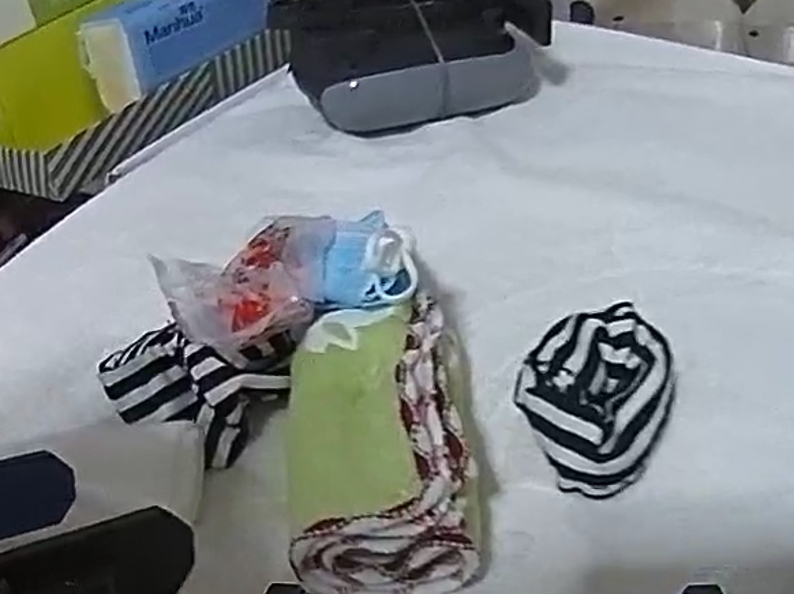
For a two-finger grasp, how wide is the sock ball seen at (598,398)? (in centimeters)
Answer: about 5.2 cm
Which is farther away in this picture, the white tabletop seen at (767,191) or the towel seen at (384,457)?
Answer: the white tabletop
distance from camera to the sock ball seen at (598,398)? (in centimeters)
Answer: about 26.2 cm
